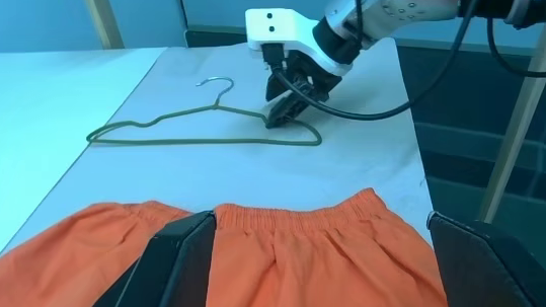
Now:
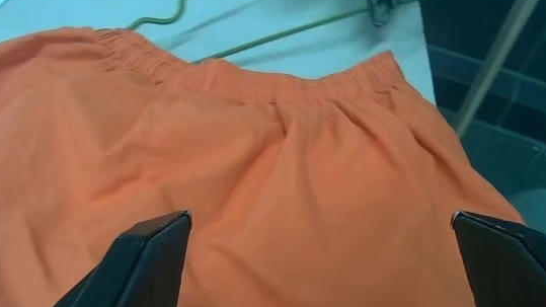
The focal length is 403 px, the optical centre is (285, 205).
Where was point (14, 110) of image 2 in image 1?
[53, 288]
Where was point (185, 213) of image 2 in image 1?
on the gripper
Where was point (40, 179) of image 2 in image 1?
out of view
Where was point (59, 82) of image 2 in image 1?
[90, 255]
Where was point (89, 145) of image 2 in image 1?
out of view
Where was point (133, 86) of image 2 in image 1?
hidden
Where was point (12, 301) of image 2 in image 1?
out of view
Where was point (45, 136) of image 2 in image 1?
out of view
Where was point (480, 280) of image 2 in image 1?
on the gripper
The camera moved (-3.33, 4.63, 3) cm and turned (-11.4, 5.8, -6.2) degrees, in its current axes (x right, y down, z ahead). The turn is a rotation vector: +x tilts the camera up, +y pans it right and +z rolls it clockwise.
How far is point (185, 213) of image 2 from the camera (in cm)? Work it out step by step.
Match in image 1: it moves with the camera, so can't triangulate
Estimated depth: about 10.4 cm
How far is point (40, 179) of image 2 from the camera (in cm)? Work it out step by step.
Match in image 1: out of view, so can't triangulate
Estimated depth: about 23.5 cm
